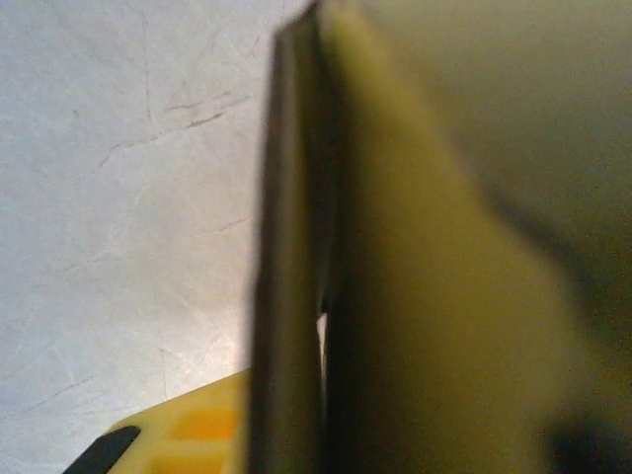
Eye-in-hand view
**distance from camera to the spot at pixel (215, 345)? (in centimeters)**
11.4cm from the camera.

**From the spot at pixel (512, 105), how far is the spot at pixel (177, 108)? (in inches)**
It's about 3.4in.

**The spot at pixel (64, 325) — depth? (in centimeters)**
The camera is 10.3cm from the spot at pixel (64, 325).

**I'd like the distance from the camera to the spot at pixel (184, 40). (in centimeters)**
Around 8.9cm.

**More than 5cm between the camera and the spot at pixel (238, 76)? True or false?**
True

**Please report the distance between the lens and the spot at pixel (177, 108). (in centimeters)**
Depth: 9.3cm.

